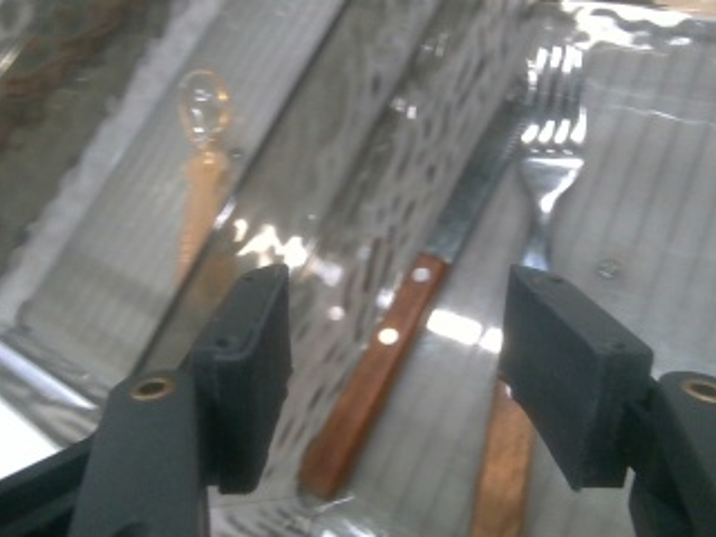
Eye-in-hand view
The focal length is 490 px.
Compared to the wooden handle near (504, 464), how much farther from the lens is the pale handle near (198, 168)? (Unit: cm) 8.1 centimetres.
What depth does the camera see the spot at (665, 332) at? (Unit: cm) 17.1 centimetres.
Depth to the spot at (108, 191), please. (Unit: cm) 27.0 centimetres.
